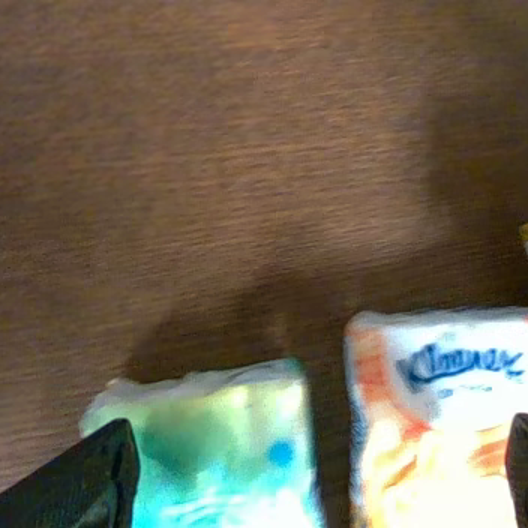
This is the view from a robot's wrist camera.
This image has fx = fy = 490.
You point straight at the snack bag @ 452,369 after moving 29 mm to the right and 4 mm up.
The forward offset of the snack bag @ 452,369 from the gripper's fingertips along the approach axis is 18 mm.
